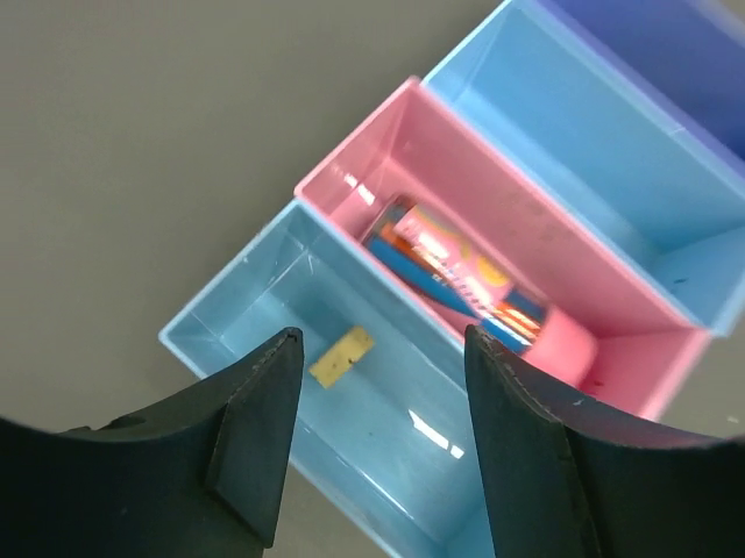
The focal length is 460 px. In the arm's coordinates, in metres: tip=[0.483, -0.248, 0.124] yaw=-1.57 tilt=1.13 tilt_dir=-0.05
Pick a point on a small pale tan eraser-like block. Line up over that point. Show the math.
Small pale tan eraser-like block: pixel (355, 343)
Going straight down, the gripper lands at: (364, 361)
Gap right in the picture ~ -0.006 m
Gap up in the picture ~ 0.007 m
Picture right, in the arm's axes = (cos(yaw), sin(yaw)) = (cos(-1.57), sin(-1.57)) = (0.001, -1.000)
Picture up, in the arm's axes = (-sin(yaw), cos(yaw)) = (1.000, 0.001)
Move = gap right * picture right + gap up * picture up = -0.006 * (0.001, -1.000) + 0.007 * (1.000, 0.001) = (0.007, 0.006) m
New position = tip + move = (0.483, -0.248) + (0.007, 0.006) = (0.490, -0.242) m
Distance to move = sqrt(0.007**2 + 0.006**2) = 0.009 m
Lined up to begin with (within 0.02 m)? 0.009 < 0.02, so yes
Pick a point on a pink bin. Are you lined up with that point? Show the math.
Pink bin: pixel (412, 148)
Going straight down, the gripper lands at: (364, 361)
Gap right in the picture ~ 0.022 m
Gap up in the picture ~ 0.107 m
Picture right, in the arm's axes = (cos(yaw), sin(yaw)) = (cos(-1.57), sin(-1.57)) = (0.001, -1.000)
Picture up, in the arm's axes = (-sin(yaw), cos(yaw)) = (1.000, 0.001)
Move = gap right * picture right + gap up * picture up = 0.022 * (0.001, -1.000) + 0.107 * (1.000, 0.001) = (0.107, -0.022) m
New position = tip + move = (0.483, -0.248) + (0.107, -0.022) = (0.590, -0.270) m
Distance to move = sqrt(0.107**2 + (-0.022)**2) = 0.109 m
Lined up (within 0.02 m)? 0.109 >= 0.02, so no
